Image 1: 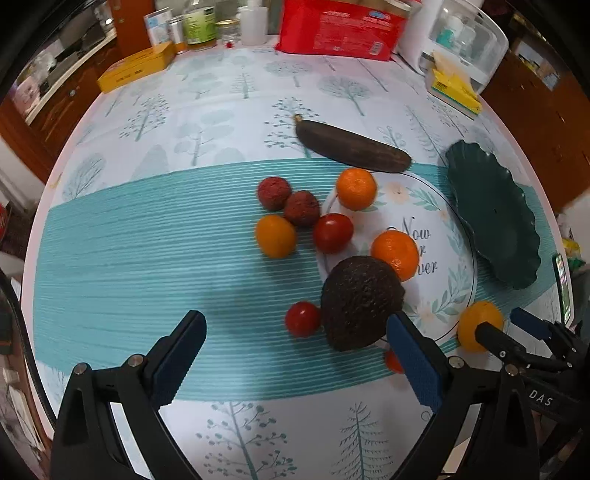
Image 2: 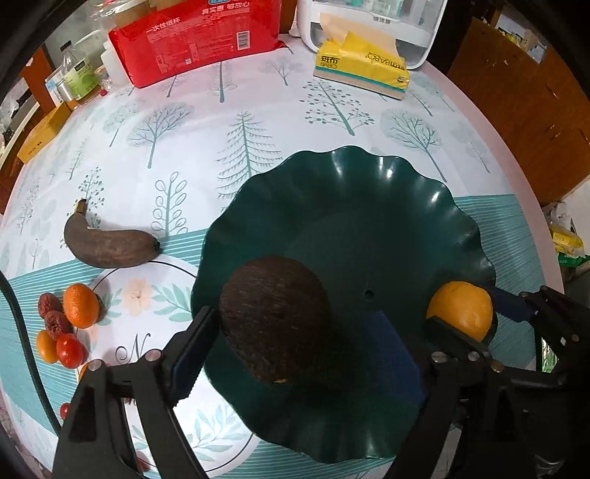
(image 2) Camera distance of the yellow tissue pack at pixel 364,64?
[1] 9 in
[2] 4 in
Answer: [1]
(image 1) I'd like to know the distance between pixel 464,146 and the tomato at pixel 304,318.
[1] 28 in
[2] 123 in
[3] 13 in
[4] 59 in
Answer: [3]
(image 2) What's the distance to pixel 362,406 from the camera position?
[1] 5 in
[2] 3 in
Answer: [1]
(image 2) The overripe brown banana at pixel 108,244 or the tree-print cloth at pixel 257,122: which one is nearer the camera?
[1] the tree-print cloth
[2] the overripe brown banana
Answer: [2]
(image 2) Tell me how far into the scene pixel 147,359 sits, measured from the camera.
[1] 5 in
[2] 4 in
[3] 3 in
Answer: [3]
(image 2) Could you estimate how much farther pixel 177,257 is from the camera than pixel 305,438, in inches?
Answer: 2 in.
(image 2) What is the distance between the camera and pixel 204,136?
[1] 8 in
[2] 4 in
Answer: [1]
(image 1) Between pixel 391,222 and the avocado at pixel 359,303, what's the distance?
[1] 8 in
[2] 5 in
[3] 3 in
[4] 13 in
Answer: [2]
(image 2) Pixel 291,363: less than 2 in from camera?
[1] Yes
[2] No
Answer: [2]
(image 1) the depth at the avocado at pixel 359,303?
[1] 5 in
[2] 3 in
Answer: [1]
